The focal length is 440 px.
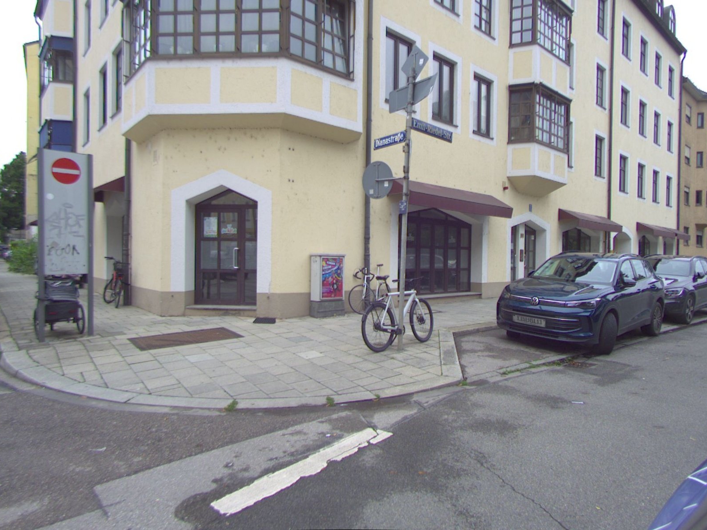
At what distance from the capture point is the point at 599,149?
20909 millimetres

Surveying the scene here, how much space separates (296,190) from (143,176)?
387cm

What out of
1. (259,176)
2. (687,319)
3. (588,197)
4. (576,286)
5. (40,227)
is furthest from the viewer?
(588,197)

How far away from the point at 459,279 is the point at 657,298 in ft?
19.3

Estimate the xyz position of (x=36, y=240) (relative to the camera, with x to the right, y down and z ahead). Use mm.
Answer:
(-4890, -358, 6697)

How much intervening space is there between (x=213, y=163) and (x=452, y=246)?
25.1ft

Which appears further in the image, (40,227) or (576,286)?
(576,286)

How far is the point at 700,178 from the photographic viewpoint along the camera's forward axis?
32.4 meters

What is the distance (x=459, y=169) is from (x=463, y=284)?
3771mm

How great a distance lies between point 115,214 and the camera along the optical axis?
43.8 ft

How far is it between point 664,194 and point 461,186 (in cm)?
2088

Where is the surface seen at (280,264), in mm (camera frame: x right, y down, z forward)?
(-1517, -15, 9101)

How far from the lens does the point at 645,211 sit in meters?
24.6

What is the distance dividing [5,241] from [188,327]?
297 cm

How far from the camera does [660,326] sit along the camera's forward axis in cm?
907

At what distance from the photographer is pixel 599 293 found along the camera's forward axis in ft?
23.5

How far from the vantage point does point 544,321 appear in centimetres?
732

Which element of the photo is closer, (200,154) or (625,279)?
(625,279)

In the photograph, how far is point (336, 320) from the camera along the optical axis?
904 cm

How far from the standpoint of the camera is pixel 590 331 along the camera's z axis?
7.05m

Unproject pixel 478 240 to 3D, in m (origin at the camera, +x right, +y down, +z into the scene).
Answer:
(4.04, -0.78, 14.25)

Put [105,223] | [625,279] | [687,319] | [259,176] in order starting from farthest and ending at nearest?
[105,223], [687,319], [259,176], [625,279]

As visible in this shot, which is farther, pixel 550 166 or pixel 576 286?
pixel 550 166
